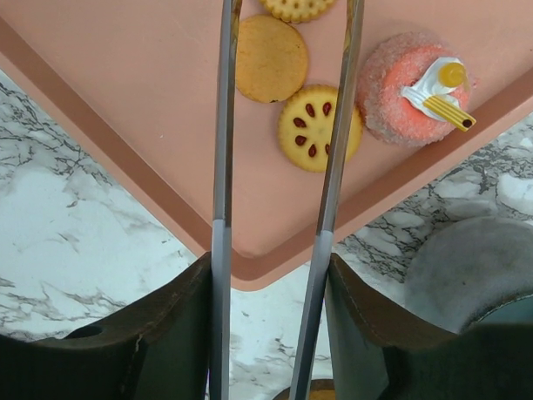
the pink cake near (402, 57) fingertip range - 108 millimeters
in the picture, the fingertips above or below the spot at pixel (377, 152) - below
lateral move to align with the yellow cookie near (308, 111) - right: 18 millimeters
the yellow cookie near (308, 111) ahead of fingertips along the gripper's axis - 85 millimeters
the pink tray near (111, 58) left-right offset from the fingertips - left: 89 millimeters
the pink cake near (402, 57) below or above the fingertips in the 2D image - above
